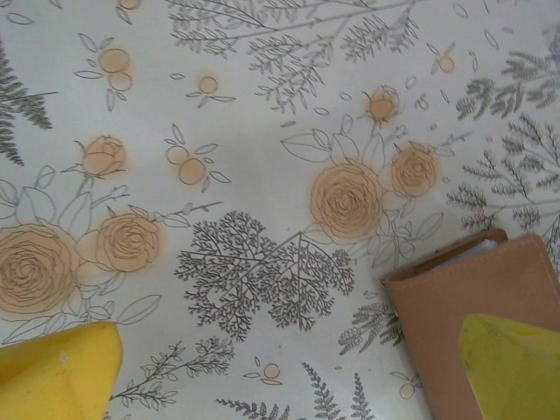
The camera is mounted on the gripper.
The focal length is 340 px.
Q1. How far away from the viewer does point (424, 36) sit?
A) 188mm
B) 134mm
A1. A)

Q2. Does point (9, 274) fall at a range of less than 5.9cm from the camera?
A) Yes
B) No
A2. B)

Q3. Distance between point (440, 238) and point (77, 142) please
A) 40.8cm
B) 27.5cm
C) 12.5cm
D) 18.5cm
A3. D)

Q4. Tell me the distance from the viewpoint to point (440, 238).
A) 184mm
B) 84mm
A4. A)

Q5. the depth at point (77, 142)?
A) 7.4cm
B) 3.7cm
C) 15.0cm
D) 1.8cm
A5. C)

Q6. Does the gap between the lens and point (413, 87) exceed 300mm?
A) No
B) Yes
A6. A)

